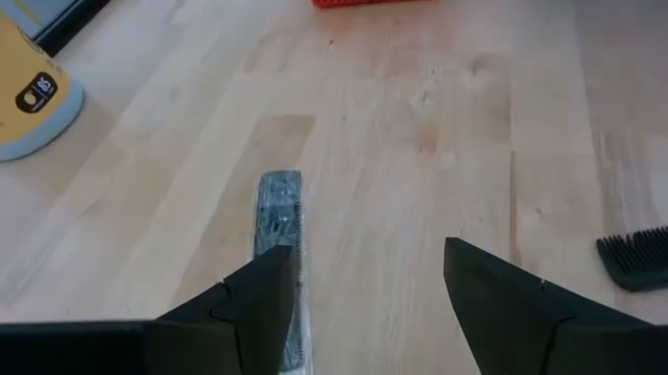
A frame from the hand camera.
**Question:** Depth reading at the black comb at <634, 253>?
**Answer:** 6.7 in

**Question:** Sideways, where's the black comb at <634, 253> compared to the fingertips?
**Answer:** 5.5 in to the right

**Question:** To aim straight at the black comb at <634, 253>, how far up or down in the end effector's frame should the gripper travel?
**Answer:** 1.3 in down

